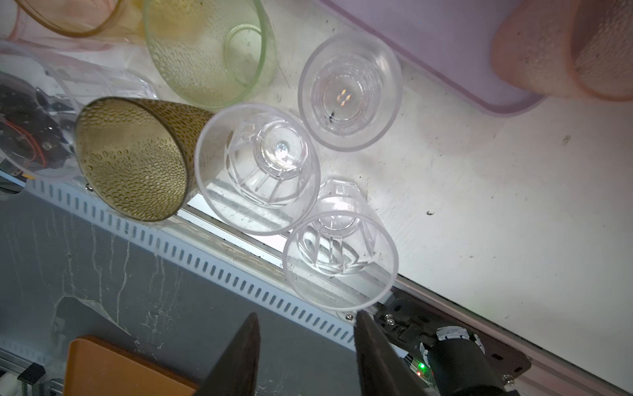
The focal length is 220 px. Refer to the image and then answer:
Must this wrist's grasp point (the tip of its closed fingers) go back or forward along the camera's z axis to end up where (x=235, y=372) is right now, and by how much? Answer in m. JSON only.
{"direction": "back", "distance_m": 0.033}

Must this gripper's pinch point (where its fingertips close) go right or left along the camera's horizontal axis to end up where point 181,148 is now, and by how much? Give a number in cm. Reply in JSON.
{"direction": "left", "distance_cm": 7.6}

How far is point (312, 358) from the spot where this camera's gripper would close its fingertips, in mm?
291

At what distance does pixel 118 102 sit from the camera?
128 millimetres

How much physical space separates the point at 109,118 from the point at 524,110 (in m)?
0.313

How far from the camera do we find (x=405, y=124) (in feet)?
0.675

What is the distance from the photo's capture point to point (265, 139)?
0.225 m

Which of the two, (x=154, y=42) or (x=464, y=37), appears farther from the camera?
(x=464, y=37)

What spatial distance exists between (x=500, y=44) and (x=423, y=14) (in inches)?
2.36

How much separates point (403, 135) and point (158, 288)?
363 millimetres

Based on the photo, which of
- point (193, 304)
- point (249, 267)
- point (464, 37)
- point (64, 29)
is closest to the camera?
point (64, 29)

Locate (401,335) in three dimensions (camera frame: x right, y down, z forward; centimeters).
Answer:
(12.0, 16.2, 28.0)

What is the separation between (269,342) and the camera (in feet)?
1.074

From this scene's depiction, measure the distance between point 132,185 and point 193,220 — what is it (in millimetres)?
108

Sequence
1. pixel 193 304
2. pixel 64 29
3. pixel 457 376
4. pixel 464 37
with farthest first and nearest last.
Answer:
pixel 193 304 > pixel 457 376 > pixel 464 37 > pixel 64 29

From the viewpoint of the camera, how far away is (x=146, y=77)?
215 millimetres

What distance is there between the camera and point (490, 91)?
186 millimetres

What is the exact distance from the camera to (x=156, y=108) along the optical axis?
13.3 cm

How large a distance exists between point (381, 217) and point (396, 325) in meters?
0.141

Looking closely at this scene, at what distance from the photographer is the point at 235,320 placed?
1.046 ft

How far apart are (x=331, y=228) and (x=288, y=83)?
5.79 inches

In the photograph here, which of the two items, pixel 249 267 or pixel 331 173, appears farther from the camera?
pixel 249 267

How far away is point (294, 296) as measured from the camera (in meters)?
0.292

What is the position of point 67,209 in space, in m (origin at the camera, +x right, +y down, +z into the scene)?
(-0.305, 0.013, 0.282)

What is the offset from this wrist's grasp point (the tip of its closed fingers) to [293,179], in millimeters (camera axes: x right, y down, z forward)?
(-14, -69, 140)

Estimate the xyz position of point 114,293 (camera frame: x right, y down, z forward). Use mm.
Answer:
(-284, 131, 327)

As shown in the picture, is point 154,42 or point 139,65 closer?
point 154,42
